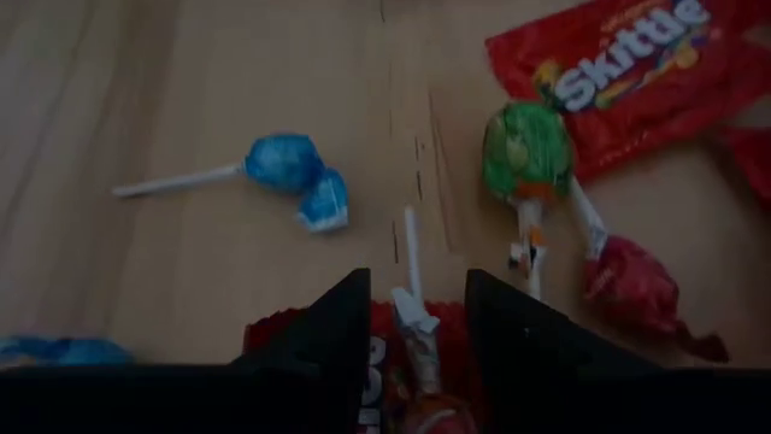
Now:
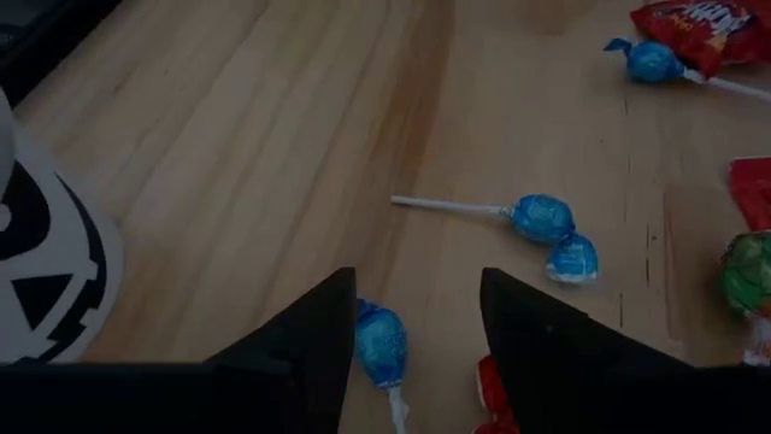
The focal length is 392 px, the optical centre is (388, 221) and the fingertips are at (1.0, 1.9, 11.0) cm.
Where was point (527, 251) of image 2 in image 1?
[279, 206]
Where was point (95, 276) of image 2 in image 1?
out of view
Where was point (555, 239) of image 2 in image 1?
[298, 182]
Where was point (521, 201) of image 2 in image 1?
[252, 150]
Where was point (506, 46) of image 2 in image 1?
out of view
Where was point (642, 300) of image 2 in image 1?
[417, 221]
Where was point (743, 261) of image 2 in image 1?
[494, 142]
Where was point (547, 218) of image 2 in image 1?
[280, 161]
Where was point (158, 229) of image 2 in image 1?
out of view
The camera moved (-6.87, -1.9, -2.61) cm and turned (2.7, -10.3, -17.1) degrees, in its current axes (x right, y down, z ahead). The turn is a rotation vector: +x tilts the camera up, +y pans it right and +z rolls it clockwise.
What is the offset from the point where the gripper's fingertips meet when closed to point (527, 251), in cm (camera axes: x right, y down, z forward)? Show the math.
Same point in image 1: (279, 206)
Lens distortion: small
With the camera's turn undone = (279, 206) rotated by (-2.7, 10.3, 17.1) degrees = (357, 204)
Parallax in x = 357 - 527 = -170 px
Pixels from centre = 357 - 388 = -31 px
Depth = (focal length * move right - pixels from centre * move ahead) / parallax = (392 * (-6.87) - (-31) * (-2.61)) / (-170) = (-2693.04 - 80.91) / (-170) = -2773.95 / (-170) = 16.3 cm
Right of the camera = (x - centre x) * depth / focal length = (527 - 388) * 16.3 / 392 = 5.8 cm
Down from the camera = (y - centre y) * depth / focal length = (251 - 221) * 16.3 / 392 = 1.2 cm
From the fingertips = (right, down, depth) - fingertips = (5.8, 1.2, 16.3) - (1.0, 1.9, 11.0) = (4.8, -0.7, 5.3) cm
Between the fingers? no
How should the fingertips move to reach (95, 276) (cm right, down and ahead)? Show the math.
Same point in image 1: out of view, so can't triangulate
Depth: about 16.2 cm
Right of the camera: about -12.3 cm
Down from the camera: about 2.3 cm
From the fingertips = (right, down, depth) - fingertips = (-12.3, 2.3, 16.2) - (1.0, 1.9, 11.0) = (-13.3, 0.4, 5.2) cm
Between the fingers? no
